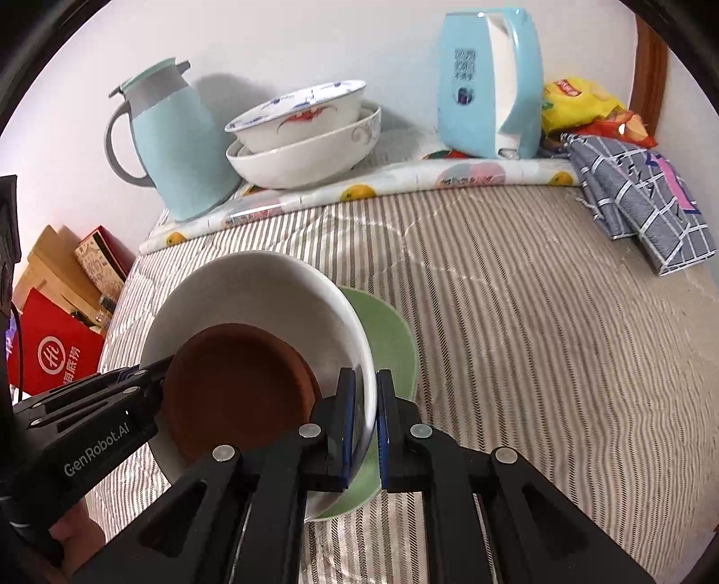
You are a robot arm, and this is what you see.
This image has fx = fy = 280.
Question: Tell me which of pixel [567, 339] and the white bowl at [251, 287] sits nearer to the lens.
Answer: The white bowl at [251, 287].

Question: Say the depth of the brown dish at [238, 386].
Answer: It's roughly 11.5 cm from the lens.

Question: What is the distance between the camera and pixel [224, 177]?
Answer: The camera is 32.7 cm from pixel [224, 177].

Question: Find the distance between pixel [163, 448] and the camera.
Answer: About 9.4 cm.

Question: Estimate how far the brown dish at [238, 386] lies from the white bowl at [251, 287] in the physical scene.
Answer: Around 5.0 cm, point to point.

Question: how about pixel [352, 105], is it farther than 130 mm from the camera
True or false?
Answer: True

